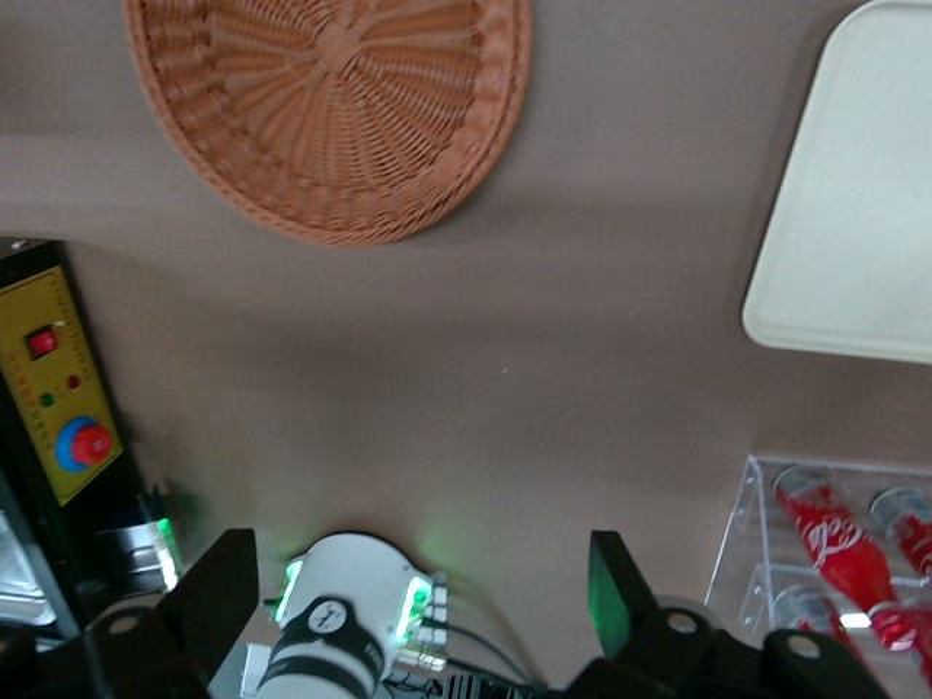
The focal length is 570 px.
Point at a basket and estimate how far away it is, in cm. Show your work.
Position in the image: (335, 102)
Opposite edges: (163, 122), (516, 122)
Apparent size = 516 - 163 = 353 px
Real size: about 27.3 cm
Depth = focal length * real size / apparent size = 570 * 27.3 / 353 = 44.1 cm
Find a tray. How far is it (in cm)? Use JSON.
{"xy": [859, 217], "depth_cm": 45.4}
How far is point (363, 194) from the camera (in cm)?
48.5
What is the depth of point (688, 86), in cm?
42.9
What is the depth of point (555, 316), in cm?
53.1
